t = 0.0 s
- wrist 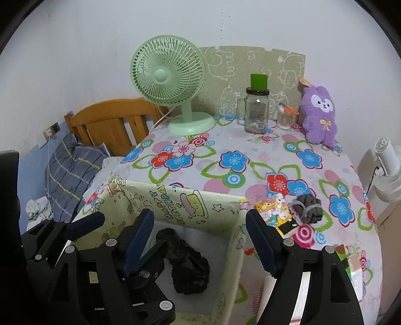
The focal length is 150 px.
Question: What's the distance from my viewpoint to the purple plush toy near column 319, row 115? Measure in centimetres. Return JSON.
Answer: {"result_cm": 35.3}

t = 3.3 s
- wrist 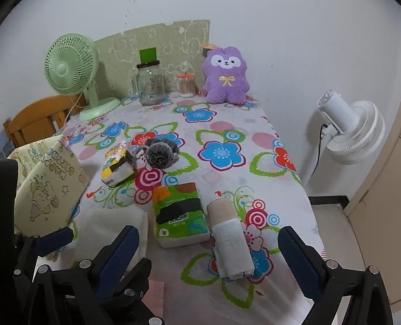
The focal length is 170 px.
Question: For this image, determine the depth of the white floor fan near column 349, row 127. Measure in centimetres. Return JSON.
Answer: {"result_cm": 42.7}

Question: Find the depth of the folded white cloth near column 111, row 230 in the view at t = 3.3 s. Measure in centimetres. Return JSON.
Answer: {"result_cm": 16.1}

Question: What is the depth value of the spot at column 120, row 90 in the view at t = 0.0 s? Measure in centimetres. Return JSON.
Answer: {"result_cm": 62.6}

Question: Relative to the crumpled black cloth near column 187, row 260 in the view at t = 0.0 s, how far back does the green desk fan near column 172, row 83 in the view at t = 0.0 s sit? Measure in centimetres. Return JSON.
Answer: {"result_cm": 18.0}

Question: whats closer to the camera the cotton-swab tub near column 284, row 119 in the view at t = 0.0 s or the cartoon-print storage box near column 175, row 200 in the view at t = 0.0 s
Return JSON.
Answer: {"result": "cartoon-print storage box"}

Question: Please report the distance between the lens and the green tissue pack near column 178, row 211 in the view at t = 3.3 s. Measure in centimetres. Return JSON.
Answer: {"result_cm": 17.8}

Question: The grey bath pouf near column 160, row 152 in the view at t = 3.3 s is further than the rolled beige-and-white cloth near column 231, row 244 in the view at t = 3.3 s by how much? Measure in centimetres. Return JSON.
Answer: {"result_cm": 10.1}

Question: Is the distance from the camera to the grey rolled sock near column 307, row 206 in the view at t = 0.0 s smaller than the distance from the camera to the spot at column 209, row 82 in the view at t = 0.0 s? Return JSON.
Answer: {"result": true}

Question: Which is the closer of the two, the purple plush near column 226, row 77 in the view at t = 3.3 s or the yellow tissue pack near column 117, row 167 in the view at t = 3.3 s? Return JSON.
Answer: {"result": "yellow tissue pack"}

